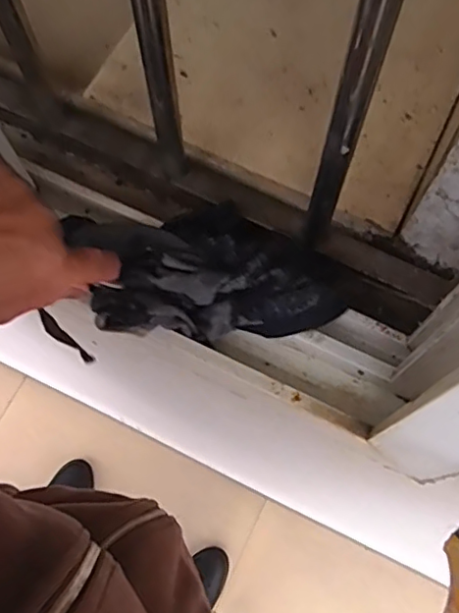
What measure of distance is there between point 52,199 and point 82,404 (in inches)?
34.79

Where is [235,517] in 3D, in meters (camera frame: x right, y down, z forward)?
(0.013, 0.443, 1.230)

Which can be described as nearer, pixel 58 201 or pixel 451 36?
pixel 58 201

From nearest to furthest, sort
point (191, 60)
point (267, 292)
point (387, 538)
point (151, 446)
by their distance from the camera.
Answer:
point (267, 292) → point (191, 60) → point (387, 538) → point (151, 446)

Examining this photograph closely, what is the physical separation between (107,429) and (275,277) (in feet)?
3.14

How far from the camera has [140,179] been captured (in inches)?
19.32

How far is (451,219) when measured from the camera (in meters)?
0.41

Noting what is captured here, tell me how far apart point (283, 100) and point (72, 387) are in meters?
0.92

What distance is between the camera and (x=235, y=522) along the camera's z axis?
1228 mm

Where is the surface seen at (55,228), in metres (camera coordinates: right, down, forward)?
(-0.094, -0.042, 0.328)

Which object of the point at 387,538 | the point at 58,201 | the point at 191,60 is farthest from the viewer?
the point at 387,538

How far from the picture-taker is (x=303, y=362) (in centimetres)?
42.2

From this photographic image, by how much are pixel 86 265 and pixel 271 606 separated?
3.447 ft

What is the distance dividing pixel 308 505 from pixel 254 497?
4.52 inches

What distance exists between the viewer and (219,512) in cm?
123.8

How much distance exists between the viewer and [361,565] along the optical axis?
1149 mm

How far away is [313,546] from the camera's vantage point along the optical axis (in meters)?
1.19

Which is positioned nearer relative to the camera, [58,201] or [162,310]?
[162,310]

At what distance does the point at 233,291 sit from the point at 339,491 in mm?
919

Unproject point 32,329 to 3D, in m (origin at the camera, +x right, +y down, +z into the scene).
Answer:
(-0.417, 0.050, 1.280)

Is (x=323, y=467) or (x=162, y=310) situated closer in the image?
(x=162, y=310)

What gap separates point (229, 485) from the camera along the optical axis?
1247mm

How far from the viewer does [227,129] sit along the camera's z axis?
0.52 meters
